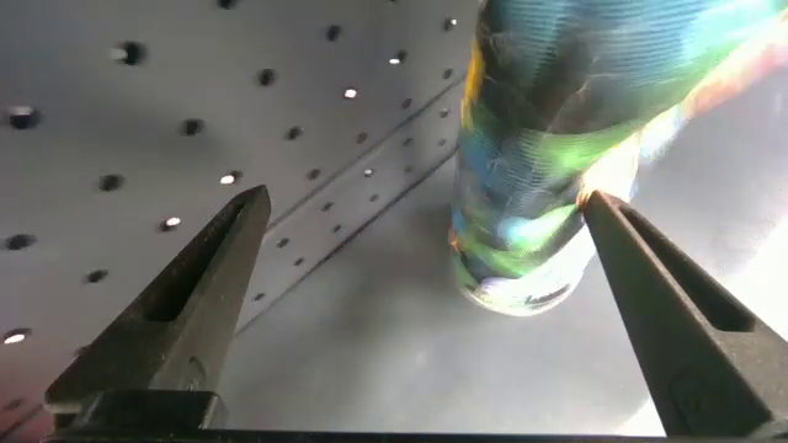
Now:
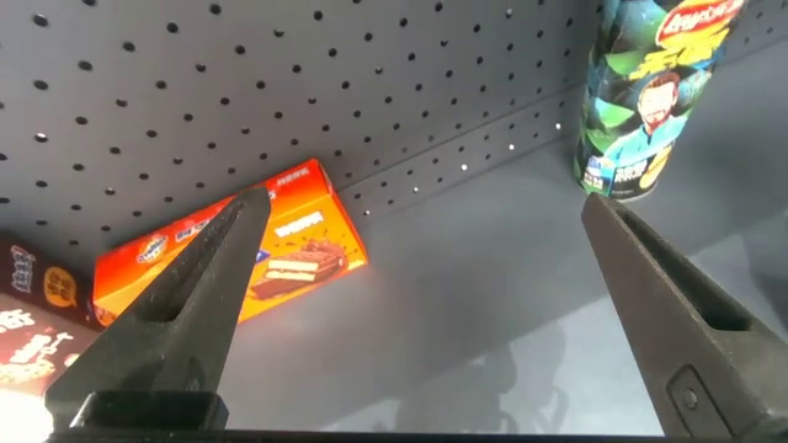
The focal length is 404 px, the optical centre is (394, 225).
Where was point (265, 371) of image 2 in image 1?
out of view
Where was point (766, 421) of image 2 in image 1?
on the gripper
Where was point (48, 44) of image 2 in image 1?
out of view
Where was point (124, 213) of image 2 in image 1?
out of view
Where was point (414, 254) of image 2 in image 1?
out of view
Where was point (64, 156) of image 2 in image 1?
out of view
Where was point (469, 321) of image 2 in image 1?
out of view
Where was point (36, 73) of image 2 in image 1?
out of view
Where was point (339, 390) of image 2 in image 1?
out of view
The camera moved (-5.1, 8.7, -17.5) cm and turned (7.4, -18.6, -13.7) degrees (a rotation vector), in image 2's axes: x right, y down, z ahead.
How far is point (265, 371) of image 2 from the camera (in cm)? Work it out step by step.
Same point in image 1: out of view, so can't triangulate
Depth by eye: about 32.0 cm
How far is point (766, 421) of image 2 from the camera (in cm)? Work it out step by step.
Same point in image 1: it moves with the camera, so can't triangulate
Depth by eye: about 6.2 cm
